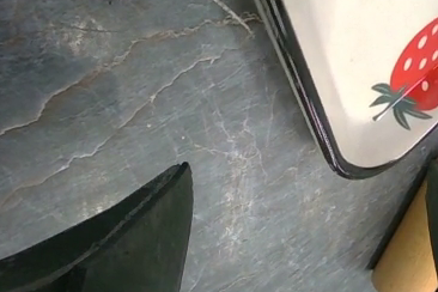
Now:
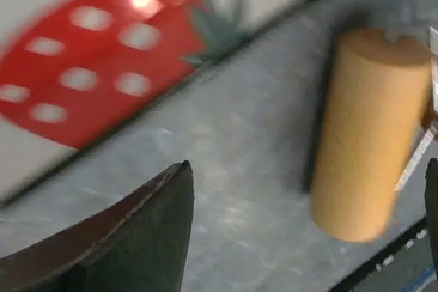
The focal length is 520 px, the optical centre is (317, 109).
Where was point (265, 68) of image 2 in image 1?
[393, 173]
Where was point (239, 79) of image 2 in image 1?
[379, 178]
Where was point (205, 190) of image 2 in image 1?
[328, 254]
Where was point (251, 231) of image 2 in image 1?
out of view
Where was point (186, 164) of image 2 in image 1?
on the gripper
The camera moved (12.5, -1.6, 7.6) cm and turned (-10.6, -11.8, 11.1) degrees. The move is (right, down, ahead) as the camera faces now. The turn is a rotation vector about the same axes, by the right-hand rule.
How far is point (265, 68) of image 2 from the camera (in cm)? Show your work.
Same point in image 1: (393, 173)
Lens distortion: small
Without the rotation = (393, 173) rotated by (10.6, 11.8, -11.1) degrees = (509, 50)
Disparity in x = 509 - 265 = 244 px
Pixels from centre = 509 - 317 = 192 px
Depth = (focal length * move right - pixels from centre * move ahead) / disparity = (520 * 12.5 - 192 * 7.6) / 244 = (6500 - 1459.2) / 244 = 5040.8 / 244 = 20.7 cm
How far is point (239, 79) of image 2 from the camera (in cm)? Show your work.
Same point in image 1: (379, 178)
Lens distortion: small
Without the rotation = (379, 178) rotated by (10.6, 11.8, -11.1) degrees = (494, 58)
Disparity in x = 494 - 239 = 255 px
Pixels from centre = 494 - 317 = 177 px
Depth = (focal length * move right - pixels from centre * move ahead) / disparity = (520 * 12.5 - 177 * 7.6) / 255 = (6500 - 1345.2) / 255 = 5154.8 / 255 = 20.2 cm
